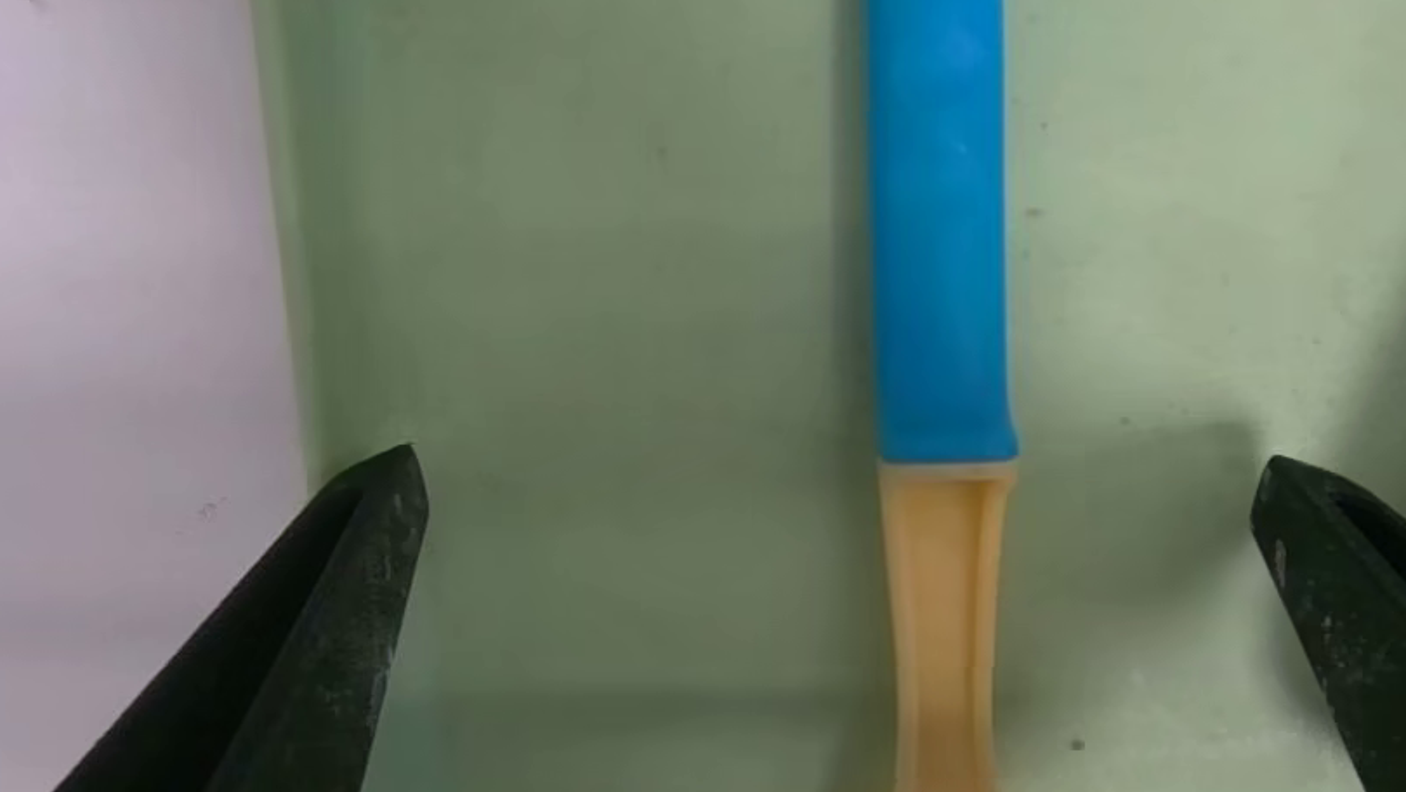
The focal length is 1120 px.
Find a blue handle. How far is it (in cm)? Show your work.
Location: (948, 259)
Endpoints: (870, 177), (1001, 173)
Size in pixels = sqrt((1001 - 870)**2 + (177 - 173)**2) = 131 px
True size ~ 1.4 cm
Distance = focal length * true size / size in pixels = 1120 * 1.4 / 131 = 12.0 cm
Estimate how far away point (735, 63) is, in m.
0.126
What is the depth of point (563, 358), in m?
0.134
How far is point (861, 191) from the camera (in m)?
0.129
